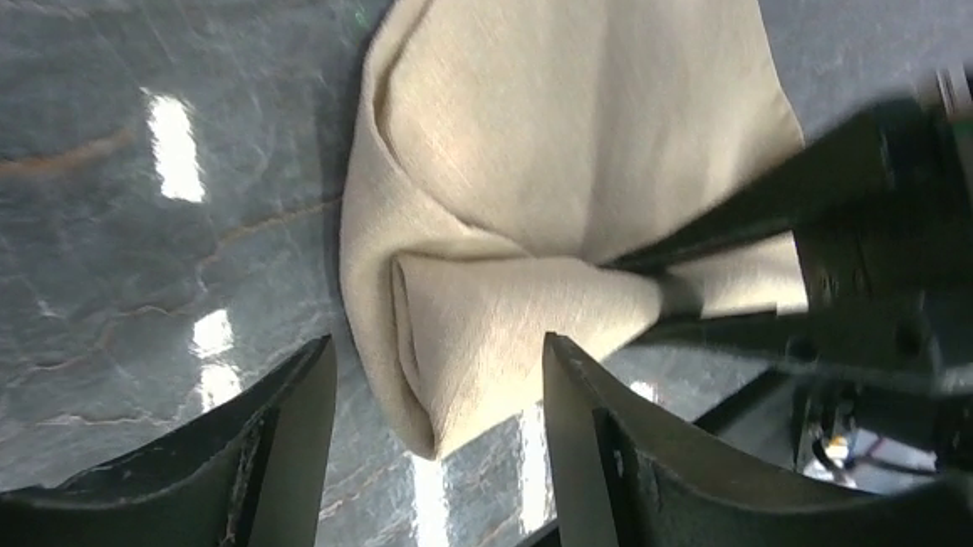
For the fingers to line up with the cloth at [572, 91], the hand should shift 4.6 centimeters to the right.
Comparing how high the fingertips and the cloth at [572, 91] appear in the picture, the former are lower.
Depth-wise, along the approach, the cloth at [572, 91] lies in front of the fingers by 11.3 centimeters.
